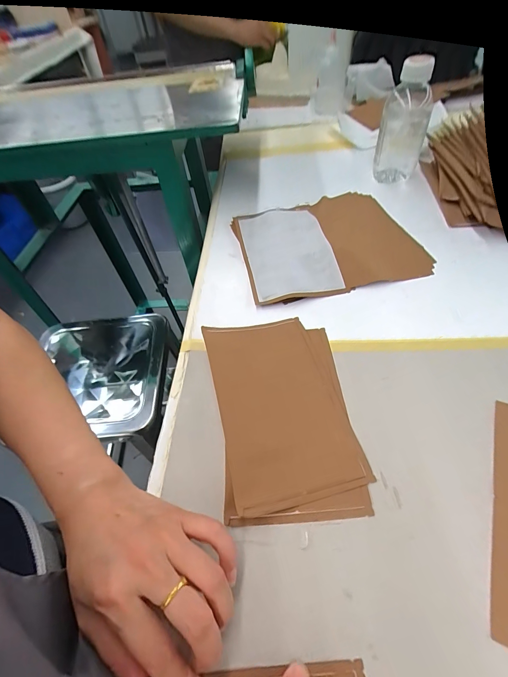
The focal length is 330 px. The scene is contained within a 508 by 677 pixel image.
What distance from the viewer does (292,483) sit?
26.5cm

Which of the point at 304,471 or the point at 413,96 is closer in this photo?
the point at 304,471

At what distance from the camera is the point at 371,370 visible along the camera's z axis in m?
0.330

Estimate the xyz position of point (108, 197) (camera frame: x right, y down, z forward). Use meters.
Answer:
(-0.301, -0.293, 0.679)

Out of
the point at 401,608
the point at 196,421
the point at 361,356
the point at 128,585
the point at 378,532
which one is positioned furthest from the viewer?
the point at 361,356

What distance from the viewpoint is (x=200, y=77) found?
600 mm

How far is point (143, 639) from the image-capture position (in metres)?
0.183

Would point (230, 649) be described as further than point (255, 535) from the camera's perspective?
No

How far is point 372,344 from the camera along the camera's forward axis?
0.349m

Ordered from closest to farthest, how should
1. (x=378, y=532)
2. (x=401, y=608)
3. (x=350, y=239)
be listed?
1. (x=401, y=608)
2. (x=378, y=532)
3. (x=350, y=239)

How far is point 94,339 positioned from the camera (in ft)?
2.350

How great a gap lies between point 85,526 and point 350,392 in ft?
0.794

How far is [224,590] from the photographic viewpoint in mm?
202

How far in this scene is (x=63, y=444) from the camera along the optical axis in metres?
0.260

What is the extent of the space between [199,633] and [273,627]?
0.062 metres

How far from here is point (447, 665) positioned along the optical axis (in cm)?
19.7

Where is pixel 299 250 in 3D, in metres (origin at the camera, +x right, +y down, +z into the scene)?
(0.060, -0.116, 0.433)

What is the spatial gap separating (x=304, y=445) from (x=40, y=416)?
0.217m

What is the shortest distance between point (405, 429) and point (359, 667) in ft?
0.547

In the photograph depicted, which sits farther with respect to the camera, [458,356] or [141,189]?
[141,189]

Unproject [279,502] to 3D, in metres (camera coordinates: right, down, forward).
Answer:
(0.020, 0.130, 0.258)

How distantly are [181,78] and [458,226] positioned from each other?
587 millimetres

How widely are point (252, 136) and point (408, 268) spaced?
0.485 meters
